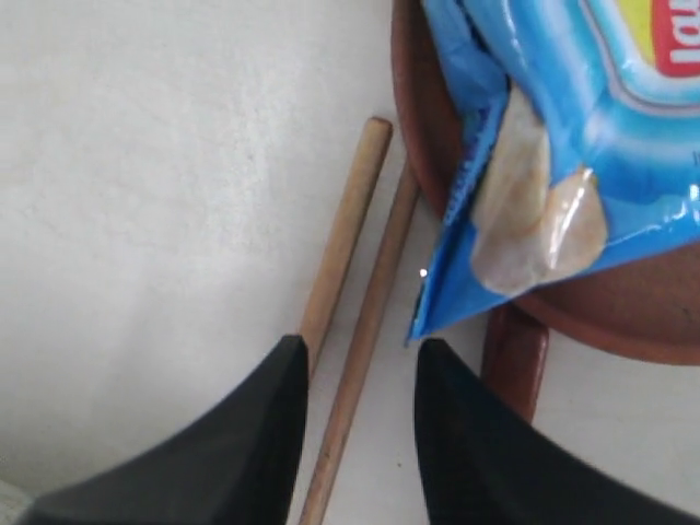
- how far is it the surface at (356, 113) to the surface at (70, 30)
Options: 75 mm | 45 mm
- 75 mm
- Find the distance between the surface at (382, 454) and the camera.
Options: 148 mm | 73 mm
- 148 mm
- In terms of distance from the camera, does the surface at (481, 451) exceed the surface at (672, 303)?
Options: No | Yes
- No
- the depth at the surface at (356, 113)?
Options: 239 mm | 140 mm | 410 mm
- 140 mm
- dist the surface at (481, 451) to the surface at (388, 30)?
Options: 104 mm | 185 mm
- 104 mm
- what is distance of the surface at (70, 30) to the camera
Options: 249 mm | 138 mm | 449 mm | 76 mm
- 138 mm
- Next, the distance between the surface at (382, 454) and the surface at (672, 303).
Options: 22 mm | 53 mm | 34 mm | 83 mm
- 83 mm
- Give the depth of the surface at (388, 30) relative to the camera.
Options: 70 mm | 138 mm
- 138 mm
